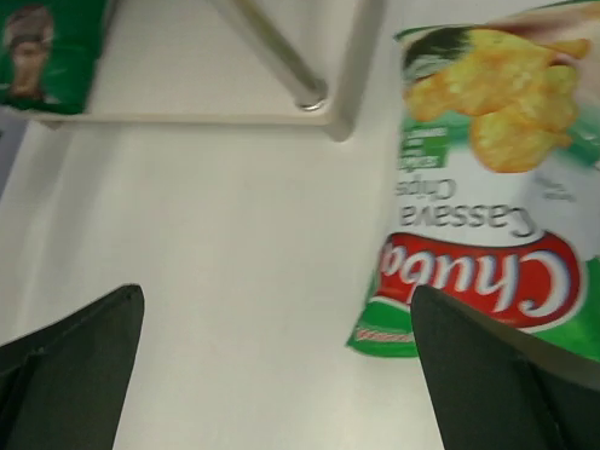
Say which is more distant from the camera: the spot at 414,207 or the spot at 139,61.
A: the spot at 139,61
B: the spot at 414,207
A

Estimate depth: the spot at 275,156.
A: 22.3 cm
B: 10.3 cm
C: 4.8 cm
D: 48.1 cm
D

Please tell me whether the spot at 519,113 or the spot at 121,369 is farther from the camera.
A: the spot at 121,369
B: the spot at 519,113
B

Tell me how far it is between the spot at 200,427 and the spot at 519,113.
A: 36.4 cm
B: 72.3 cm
A

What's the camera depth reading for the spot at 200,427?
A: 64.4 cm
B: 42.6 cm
B

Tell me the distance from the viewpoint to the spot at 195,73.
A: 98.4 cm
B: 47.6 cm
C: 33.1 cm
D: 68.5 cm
B

